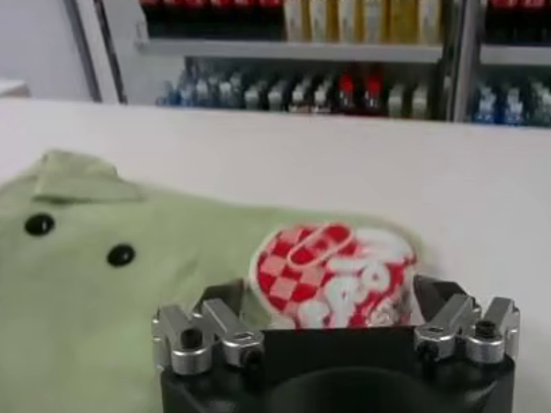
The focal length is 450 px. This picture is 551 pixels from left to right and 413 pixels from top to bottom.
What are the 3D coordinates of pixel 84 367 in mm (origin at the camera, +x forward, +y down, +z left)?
(228, 78, 91)

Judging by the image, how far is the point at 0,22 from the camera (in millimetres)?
2222

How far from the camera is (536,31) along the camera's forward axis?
3.478ft

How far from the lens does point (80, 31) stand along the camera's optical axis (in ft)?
7.040

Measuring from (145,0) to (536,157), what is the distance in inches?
48.39

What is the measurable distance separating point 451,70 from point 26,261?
1.041 meters

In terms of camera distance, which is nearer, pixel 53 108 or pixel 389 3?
pixel 53 108

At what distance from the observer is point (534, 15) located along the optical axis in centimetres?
104.5

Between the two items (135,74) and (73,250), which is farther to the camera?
(135,74)

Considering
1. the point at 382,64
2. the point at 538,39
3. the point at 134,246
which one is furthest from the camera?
the point at 382,64

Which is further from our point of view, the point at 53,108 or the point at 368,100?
the point at 368,100

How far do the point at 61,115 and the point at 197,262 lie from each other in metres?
0.360

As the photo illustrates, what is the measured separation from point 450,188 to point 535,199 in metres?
0.064

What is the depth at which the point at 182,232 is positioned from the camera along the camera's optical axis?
315 millimetres

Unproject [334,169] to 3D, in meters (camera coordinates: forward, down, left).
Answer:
(0.383, -0.032, -0.051)

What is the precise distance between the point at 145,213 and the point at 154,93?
1315 millimetres

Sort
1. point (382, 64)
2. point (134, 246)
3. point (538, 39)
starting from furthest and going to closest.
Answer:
point (382, 64), point (538, 39), point (134, 246)

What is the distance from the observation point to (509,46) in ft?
3.437

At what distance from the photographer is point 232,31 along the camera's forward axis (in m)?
1.293

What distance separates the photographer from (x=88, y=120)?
0.535 metres

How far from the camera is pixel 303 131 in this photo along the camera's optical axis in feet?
1.531

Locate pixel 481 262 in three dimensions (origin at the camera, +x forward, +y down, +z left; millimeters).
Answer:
(260, 34, -127)

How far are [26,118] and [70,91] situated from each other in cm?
192.2
